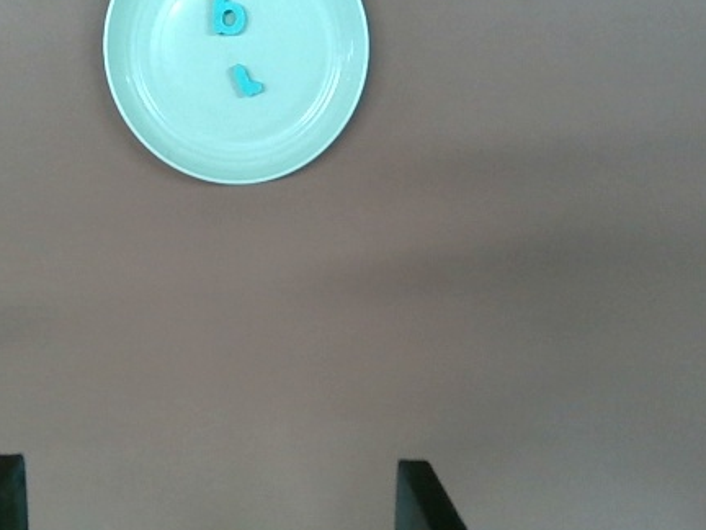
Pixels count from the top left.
The lateral offset of the round mint-green plate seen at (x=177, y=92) from the gripper fingertips is 5.0 cm left.
In the tool frame, the up-or-down offset from the tool line to the round mint-green plate is 13.9 cm up.
Along the tool axis, the round mint-green plate sits beyond the tool tip by 35.5 cm.
